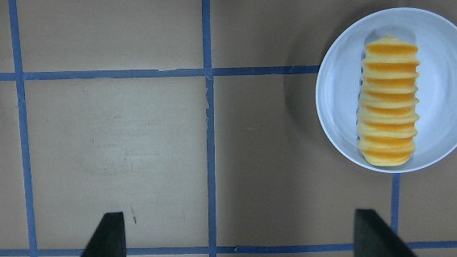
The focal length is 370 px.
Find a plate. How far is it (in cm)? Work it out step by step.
Position in the image: (438, 38)
Edges: (389, 9), (389, 172)
Span in pixels = 172 − 9 = 163 px
True span ≈ 20.0 cm
Distance = focal length × true span ÷ span in pixels = 370 × 20.0 ÷ 163 = 45.4 cm
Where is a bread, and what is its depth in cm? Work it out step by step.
Position in the image: (387, 116)
Edges: (388, 35), (388, 166)
Span in pixels = 166 − 35 = 131 px
True span ≈ 15.3 cm
Distance = focal length × true span ÷ span in pixels = 370 × 15.3 ÷ 131 = 43.2 cm
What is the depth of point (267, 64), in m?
0.47
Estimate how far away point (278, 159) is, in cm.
48.5
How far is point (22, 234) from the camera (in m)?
0.50
